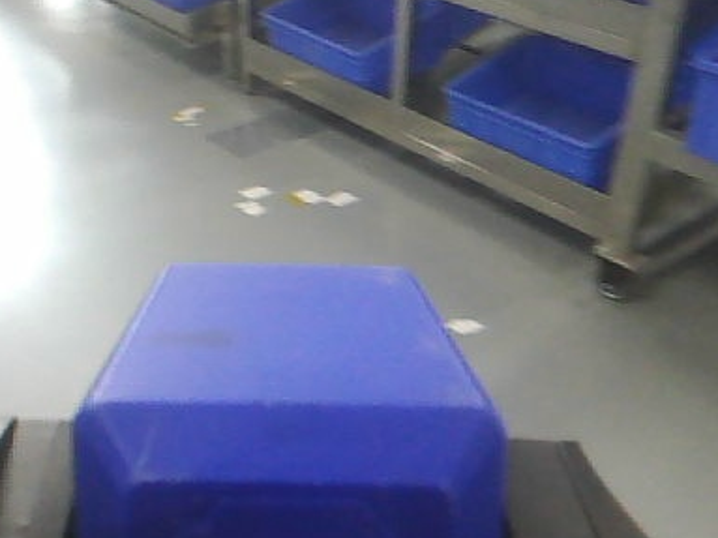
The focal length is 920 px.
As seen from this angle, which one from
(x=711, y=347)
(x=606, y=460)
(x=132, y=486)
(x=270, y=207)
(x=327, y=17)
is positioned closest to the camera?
(x=132, y=486)

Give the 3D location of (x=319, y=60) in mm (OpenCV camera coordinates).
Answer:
(-108, -557, 2501)

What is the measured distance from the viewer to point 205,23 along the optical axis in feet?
9.148

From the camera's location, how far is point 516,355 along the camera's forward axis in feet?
5.918

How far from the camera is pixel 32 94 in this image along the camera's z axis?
275.1 cm

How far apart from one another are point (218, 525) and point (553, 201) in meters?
2.062

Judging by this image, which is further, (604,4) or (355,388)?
(604,4)

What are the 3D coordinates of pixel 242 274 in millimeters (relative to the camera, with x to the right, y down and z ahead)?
(-18, 1, 143)

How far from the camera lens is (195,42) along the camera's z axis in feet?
9.153

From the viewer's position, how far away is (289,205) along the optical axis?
224.5 centimetres

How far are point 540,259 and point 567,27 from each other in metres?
0.487

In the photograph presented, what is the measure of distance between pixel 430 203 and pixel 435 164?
0.210 meters

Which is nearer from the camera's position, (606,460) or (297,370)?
(297,370)

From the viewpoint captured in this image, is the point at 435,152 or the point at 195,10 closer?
the point at 435,152

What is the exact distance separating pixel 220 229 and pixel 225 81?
0.883 m

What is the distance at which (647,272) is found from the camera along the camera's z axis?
78.57 inches

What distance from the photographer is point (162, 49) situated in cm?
307.9

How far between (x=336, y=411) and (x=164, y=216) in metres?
2.148

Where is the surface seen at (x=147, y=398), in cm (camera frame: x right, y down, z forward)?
(-2.1, 1.3, 8.8)

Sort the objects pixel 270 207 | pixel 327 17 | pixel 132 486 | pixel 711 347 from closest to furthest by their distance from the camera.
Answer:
pixel 132 486 → pixel 711 347 → pixel 270 207 → pixel 327 17

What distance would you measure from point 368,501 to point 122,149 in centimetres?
248.7

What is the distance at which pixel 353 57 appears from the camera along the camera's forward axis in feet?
7.871

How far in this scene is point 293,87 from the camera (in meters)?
2.608
